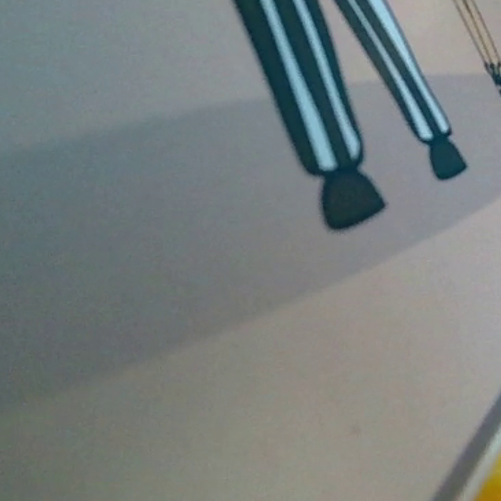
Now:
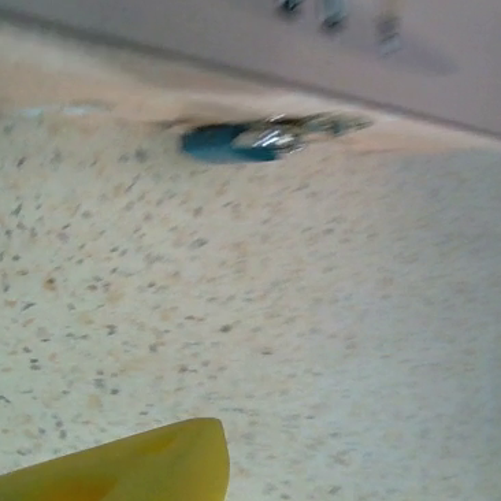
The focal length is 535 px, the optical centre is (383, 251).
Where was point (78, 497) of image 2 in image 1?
on the gripper
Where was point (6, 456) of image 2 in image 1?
out of view
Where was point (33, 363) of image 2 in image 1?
out of view
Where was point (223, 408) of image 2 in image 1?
out of view
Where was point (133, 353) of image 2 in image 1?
out of view
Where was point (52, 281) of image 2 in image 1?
out of view
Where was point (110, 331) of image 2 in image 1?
out of view
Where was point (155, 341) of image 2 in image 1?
out of view
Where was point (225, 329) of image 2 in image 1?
out of view
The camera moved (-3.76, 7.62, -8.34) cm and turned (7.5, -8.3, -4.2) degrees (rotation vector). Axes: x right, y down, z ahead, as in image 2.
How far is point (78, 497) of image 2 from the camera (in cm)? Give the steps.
Same point in image 1: it moves with the camera, so can't triangulate
Depth by eye ≈ 7.1 cm
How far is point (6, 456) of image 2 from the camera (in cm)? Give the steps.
Same point in image 1: out of view, so can't triangulate
Depth by eye ≈ 15.7 cm
